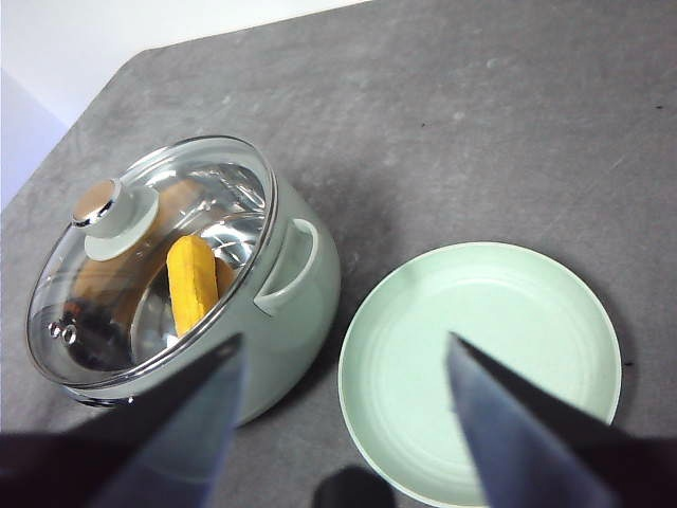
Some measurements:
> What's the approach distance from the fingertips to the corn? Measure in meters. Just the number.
0.268
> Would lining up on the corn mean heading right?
No
